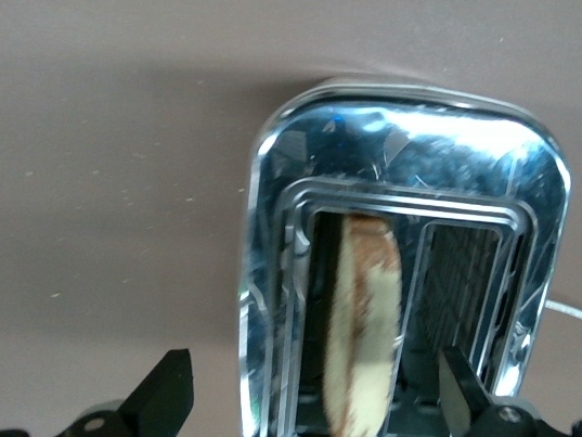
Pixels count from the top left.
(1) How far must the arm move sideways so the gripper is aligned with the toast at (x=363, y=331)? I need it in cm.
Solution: Around 1.9 centimeters right.
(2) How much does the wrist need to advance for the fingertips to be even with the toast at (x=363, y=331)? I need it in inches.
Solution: Roughly 0.5 inches ahead of the tips.
